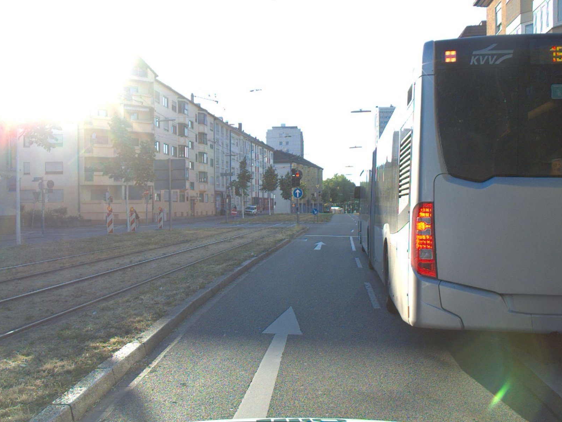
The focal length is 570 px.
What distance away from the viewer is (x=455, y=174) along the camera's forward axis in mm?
5421

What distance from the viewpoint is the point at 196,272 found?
40.3 ft

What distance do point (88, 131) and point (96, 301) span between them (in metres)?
54.8

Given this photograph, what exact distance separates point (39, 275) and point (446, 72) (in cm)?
1066

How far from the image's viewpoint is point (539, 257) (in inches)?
203

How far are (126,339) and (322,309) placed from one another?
335cm

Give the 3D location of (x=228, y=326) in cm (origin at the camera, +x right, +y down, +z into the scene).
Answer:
(-67, 143, 732)

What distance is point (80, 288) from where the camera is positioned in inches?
417

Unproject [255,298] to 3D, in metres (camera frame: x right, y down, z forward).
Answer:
(-0.43, 1.40, 9.59)

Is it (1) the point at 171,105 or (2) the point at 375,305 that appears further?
(1) the point at 171,105

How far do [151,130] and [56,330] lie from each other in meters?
57.4

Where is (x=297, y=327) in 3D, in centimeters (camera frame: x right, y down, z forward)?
(21, 142, 725)

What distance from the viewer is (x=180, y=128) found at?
74882 millimetres

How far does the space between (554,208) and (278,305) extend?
4.79 m

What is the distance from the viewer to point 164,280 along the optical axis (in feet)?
38.0

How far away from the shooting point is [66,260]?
16606 millimetres

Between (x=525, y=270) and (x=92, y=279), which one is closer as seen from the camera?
(x=525, y=270)

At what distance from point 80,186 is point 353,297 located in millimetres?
54216

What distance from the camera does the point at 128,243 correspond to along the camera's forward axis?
24.1 metres

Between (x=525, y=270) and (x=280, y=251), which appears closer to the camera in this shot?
(x=525, y=270)

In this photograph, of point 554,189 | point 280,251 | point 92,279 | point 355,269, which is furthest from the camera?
point 280,251

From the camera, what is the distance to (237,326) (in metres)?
7.33

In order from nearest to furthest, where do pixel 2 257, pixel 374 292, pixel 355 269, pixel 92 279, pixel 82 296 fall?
pixel 82 296 < pixel 374 292 < pixel 92 279 < pixel 355 269 < pixel 2 257
